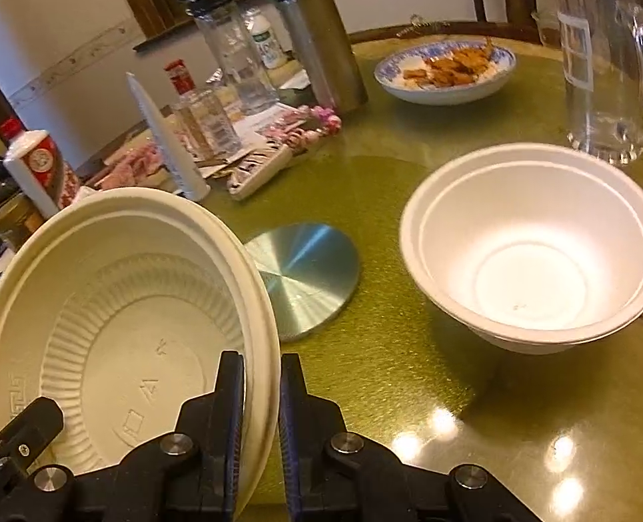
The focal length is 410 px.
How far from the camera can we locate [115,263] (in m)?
0.167

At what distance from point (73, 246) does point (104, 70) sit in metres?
1.761

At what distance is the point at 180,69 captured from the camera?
1.396ft

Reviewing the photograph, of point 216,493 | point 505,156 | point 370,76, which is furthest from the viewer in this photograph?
point 370,76

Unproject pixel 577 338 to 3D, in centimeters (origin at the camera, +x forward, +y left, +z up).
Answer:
(14.2, -10.6, -3.1)

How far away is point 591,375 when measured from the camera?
0.206 m

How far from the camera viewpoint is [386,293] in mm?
278

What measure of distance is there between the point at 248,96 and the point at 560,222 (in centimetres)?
47.3

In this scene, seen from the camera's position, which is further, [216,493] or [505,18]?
[505,18]

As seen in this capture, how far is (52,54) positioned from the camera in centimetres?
138.7

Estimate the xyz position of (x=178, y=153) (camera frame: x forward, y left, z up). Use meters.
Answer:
(0.400, 0.148, 0.114)

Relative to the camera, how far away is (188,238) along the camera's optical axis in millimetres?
143

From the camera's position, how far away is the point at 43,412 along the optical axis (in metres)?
0.138

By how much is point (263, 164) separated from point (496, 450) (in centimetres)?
33.5

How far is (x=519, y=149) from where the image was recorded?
0.243m

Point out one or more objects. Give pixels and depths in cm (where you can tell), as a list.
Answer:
- steel flask (318, 33): 42.6 cm
- glass mug (605, 66)
- metal disc (305, 276): 30.3 cm
- white foam bowl (535, 246): 24.8 cm

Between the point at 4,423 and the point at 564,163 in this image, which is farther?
the point at 564,163
